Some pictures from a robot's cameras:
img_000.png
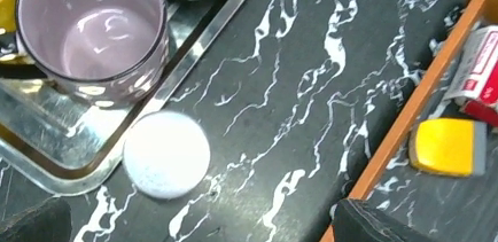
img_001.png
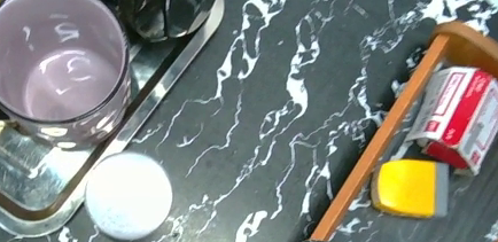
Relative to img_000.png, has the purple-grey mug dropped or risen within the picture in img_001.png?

Dropped

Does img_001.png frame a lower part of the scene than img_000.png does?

No

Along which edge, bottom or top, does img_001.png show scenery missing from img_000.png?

Top

